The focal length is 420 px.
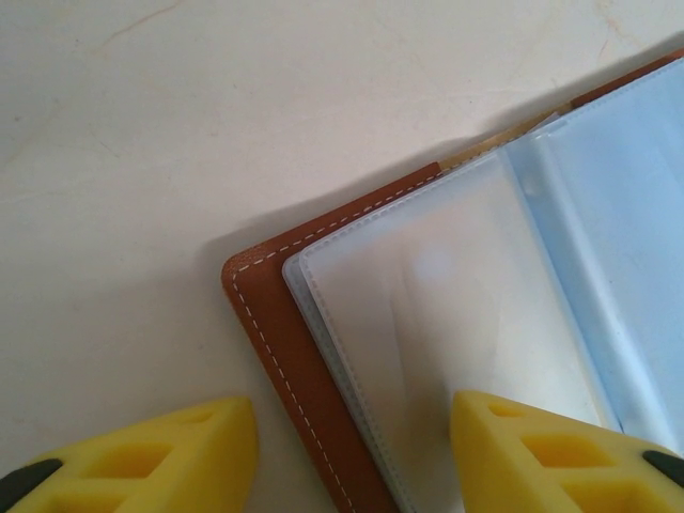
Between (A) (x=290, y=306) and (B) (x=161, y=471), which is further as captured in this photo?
(A) (x=290, y=306)

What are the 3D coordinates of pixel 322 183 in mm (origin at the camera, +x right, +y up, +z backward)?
(-5, 17, -97)

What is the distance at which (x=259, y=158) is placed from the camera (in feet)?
0.306

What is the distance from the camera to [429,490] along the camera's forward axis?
94 millimetres

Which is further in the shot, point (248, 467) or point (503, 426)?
point (248, 467)

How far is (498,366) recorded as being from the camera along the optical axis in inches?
3.87

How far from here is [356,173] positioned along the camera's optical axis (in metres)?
0.099

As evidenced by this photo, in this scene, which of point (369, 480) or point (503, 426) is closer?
point (503, 426)

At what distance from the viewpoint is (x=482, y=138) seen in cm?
10.8

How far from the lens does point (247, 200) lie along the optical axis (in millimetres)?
93

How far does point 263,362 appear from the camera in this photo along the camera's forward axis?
0.088 metres

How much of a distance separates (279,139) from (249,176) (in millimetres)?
11

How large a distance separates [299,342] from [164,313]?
0.095 ft

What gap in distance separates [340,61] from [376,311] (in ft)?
0.193

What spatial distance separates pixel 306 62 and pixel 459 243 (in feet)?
0.178

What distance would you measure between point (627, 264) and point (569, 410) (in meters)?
0.041

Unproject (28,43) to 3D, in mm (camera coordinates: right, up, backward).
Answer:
(-62, 42, -82)

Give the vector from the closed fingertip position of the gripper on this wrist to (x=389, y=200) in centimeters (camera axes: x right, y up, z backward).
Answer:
(0.9, 4.8, -0.4)

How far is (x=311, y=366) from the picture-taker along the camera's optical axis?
8.9 centimetres

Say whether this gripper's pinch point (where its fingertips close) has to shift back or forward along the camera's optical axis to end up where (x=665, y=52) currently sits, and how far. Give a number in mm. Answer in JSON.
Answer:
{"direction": "forward", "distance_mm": 31}

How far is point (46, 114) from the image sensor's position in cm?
8.3

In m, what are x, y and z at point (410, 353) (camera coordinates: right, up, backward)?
(0.015, -0.021, -0.092)

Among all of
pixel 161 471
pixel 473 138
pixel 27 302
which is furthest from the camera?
pixel 473 138

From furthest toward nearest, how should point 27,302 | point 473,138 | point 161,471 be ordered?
point 473,138, point 27,302, point 161,471

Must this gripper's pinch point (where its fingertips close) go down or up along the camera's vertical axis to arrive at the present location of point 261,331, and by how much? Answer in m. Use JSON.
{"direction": "up", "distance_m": 0.019}

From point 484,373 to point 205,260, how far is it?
2.69 inches

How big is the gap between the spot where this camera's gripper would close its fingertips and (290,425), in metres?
0.014
